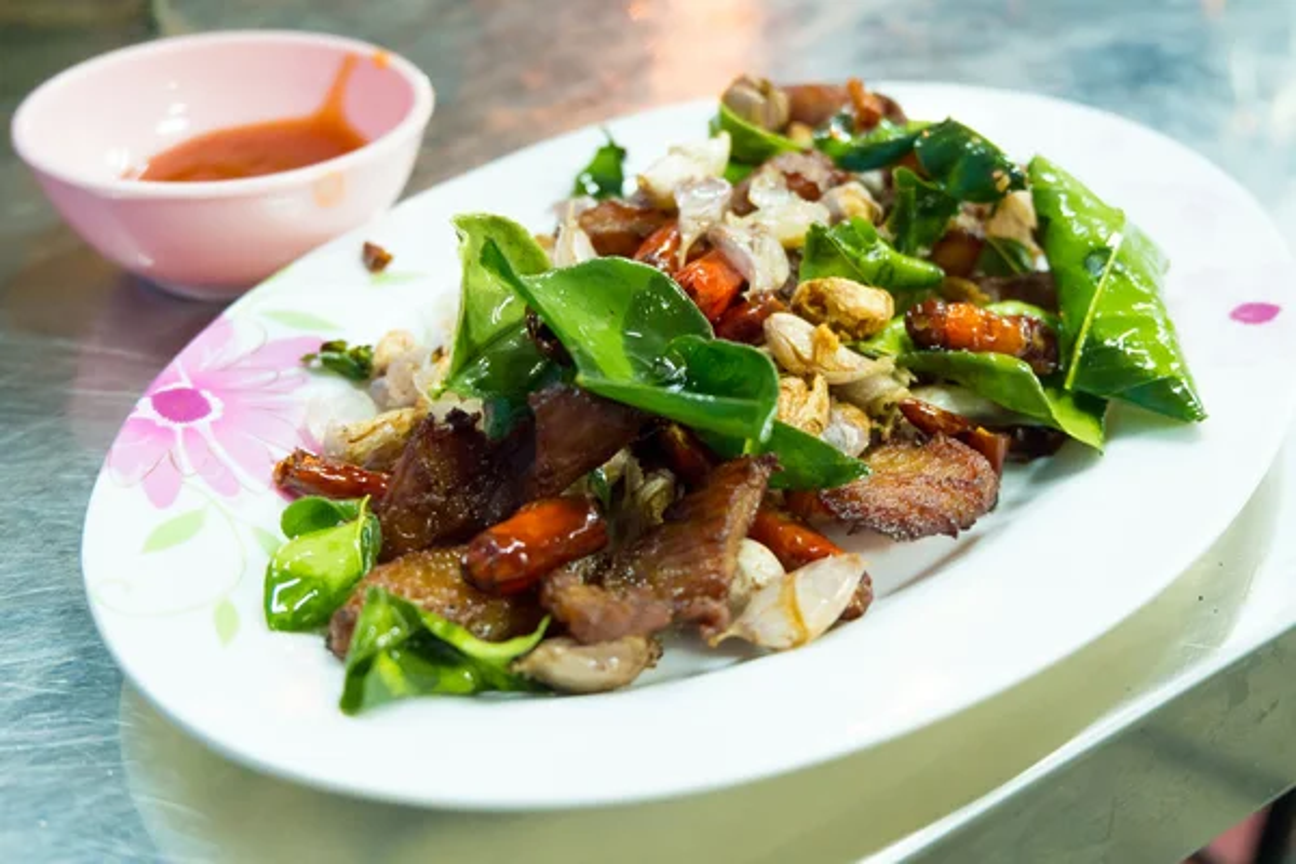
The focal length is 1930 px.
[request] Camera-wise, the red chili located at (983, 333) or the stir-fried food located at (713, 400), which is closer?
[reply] The stir-fried food.
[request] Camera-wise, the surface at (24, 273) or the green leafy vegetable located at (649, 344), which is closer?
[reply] The green leafy vegetable located at (649, 344).
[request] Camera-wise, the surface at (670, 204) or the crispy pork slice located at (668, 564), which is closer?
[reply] The crispy pork slice located at (668, 564).
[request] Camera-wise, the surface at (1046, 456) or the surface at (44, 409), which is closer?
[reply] The surface at (1046, 456).
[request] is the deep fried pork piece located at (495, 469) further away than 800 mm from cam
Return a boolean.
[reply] False
